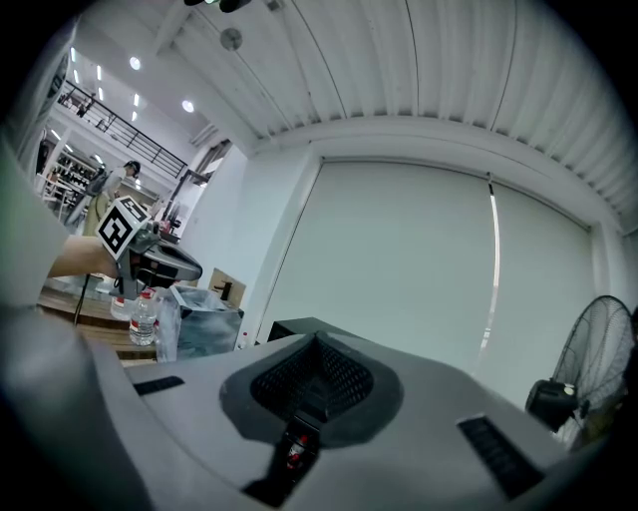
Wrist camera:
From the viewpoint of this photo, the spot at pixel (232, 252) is 134.8 cm away.
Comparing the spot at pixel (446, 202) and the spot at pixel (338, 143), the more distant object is the spot at pixel (338, 143).
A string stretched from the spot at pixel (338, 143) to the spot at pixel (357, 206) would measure 71.6 cm.
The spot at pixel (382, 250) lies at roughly 103.4 cm from the camera.
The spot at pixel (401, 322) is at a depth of 86.1 cm.
